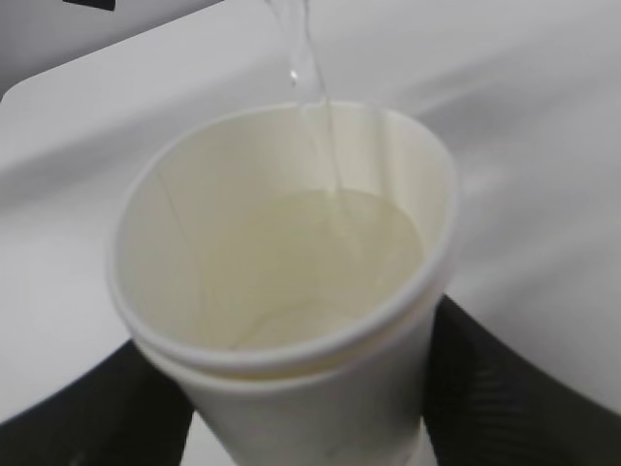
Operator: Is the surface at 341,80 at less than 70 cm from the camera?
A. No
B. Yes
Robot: B
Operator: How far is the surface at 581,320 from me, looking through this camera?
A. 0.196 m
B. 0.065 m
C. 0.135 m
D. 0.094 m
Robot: A
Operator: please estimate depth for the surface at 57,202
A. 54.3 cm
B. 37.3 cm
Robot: B
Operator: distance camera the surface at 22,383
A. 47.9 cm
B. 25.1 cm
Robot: B
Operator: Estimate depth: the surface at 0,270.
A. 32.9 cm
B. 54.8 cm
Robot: A
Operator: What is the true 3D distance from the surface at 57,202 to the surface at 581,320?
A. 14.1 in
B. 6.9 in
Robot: A
